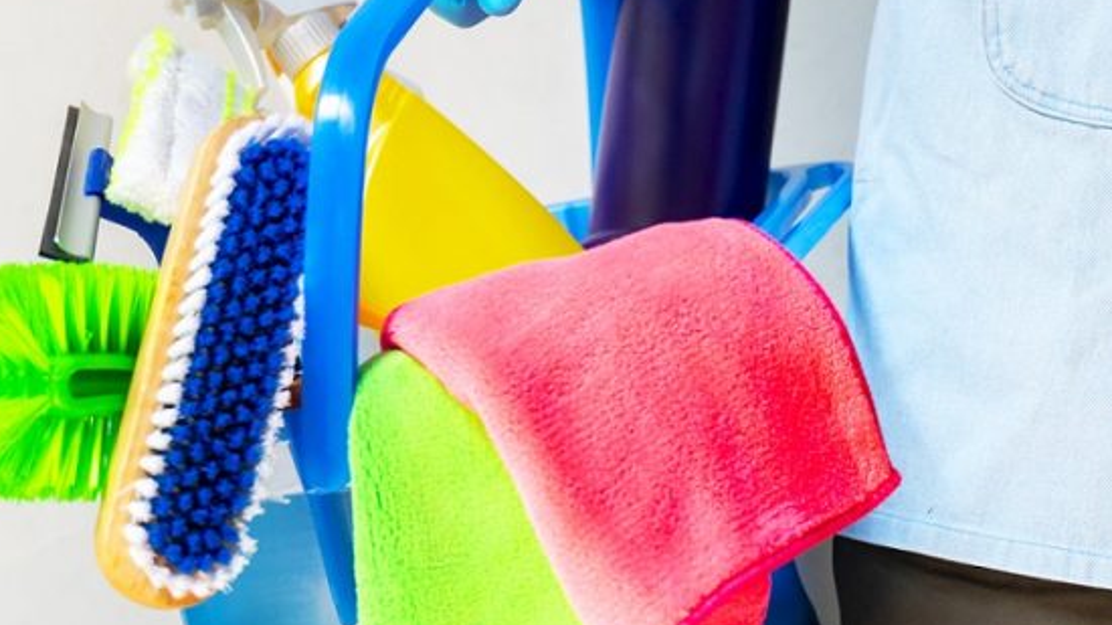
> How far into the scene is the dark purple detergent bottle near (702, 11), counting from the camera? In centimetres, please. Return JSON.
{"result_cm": 124.0}
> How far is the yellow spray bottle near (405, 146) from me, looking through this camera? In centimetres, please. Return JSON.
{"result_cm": 117.7}
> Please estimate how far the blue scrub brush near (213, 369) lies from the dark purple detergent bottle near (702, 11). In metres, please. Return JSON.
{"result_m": 0.370}
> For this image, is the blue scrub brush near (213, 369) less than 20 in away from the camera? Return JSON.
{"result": false}
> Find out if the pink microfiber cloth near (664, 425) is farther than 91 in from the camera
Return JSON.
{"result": false}
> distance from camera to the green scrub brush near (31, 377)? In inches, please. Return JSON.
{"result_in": 39.8}
